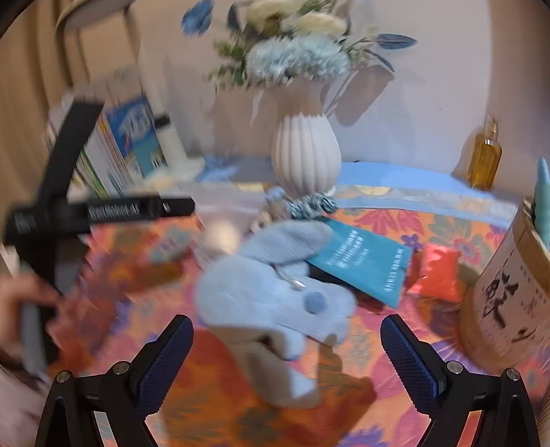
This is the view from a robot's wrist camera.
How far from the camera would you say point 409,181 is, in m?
About 0.340 meters from the camera.

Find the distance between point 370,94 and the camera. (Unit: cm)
The camera is 32.5 centimeters from point 370,94.

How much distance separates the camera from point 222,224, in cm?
It's roughly 25.8 centimeters from the lens.

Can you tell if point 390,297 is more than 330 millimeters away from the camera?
No.

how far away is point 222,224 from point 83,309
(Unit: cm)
Somewhere around 24.8 centimeters.

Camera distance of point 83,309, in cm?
I'd say 24.3 centimeters.

